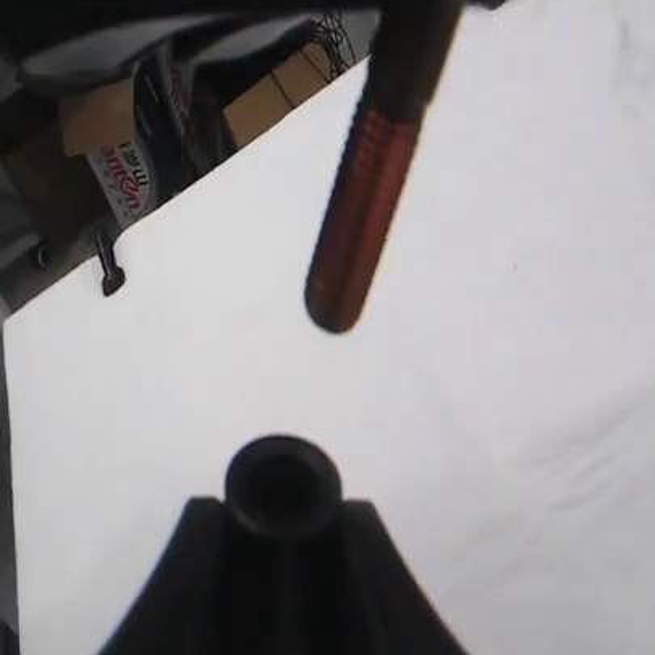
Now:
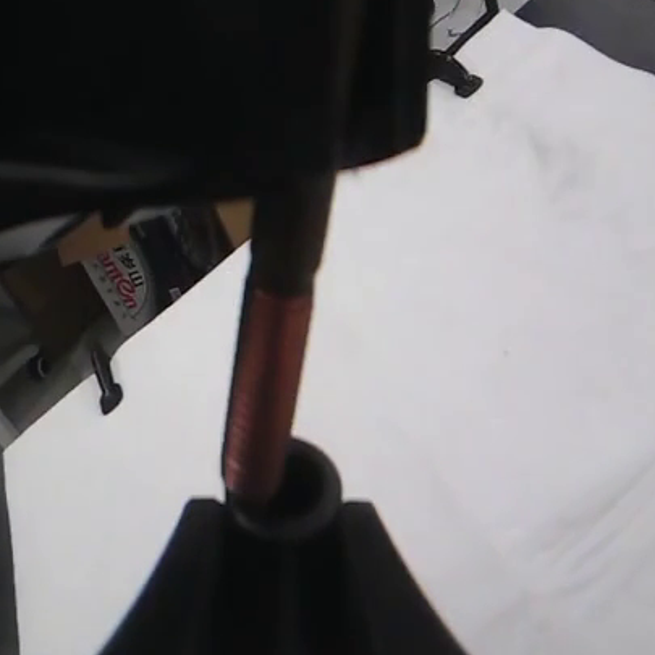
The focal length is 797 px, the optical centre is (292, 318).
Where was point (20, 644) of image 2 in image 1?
[10, 512]
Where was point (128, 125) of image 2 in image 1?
moved
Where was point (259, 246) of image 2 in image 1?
moved
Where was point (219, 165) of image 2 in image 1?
moved
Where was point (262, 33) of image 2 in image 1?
moved
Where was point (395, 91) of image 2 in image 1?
moved
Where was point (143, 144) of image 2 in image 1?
moved
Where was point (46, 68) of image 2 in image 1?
out of view
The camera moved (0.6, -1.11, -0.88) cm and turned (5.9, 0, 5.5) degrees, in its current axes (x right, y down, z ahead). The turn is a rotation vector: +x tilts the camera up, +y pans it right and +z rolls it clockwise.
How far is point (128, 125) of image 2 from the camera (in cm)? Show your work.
In image 1: it moved, so can't triangulate
Estimated depth ~ 8.0 cm
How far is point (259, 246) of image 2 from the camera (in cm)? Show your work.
In image 1: it moved, so can't triangulate
Estimated depth ~ 8.4 cm
